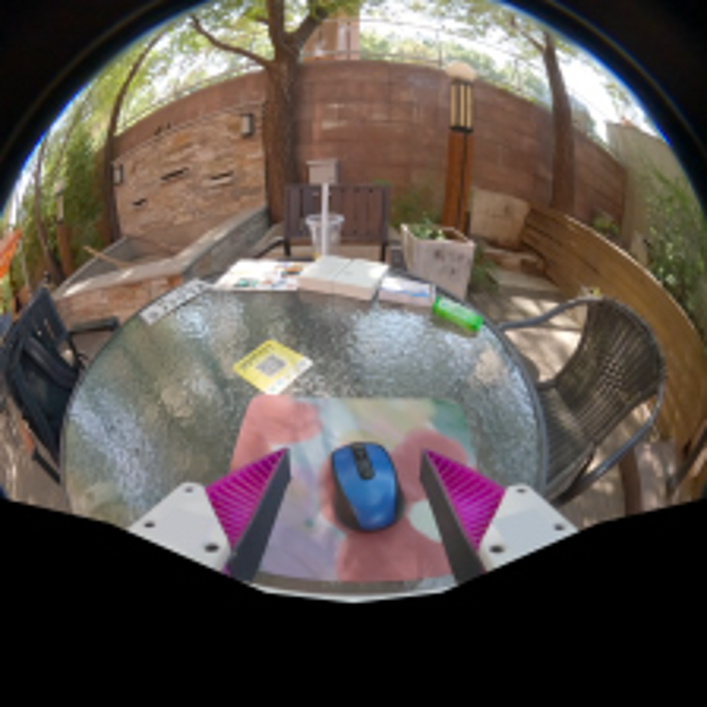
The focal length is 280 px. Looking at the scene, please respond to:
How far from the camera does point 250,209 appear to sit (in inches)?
105.24

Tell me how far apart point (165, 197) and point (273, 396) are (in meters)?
3.932

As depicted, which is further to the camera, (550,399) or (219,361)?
(550,399)

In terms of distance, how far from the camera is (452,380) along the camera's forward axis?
1.146 feet

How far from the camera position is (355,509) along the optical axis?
19.6 cm

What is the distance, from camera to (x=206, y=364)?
1.196 feet

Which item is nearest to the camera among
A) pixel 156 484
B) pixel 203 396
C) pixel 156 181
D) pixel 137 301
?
pixel 156 484

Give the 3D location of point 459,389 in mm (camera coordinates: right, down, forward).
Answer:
(135, 48, 336)

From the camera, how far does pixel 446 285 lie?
69.82 inches

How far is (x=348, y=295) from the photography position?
50.8 cm

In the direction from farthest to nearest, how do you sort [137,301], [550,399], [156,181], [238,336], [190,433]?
[156,181] > [137,301] > [550,399] > [238,336] > [190,433]

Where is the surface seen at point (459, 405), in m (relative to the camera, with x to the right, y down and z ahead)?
(0.129, 0.065, 0.317)

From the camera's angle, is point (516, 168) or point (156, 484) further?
point (516, 168)

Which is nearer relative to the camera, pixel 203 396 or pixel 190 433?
pixel 190 433

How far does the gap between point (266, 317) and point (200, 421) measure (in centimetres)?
22.4

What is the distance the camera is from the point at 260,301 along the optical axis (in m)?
0.497

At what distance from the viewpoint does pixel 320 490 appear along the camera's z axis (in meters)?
0.236

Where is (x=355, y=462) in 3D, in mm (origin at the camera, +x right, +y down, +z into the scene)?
(1, 97, 230)

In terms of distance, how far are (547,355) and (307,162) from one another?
303.4 cm

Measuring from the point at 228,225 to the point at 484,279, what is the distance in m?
2.448

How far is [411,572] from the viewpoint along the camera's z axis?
172 mm

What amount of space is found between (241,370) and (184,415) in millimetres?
102

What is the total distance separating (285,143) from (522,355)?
301.6cm
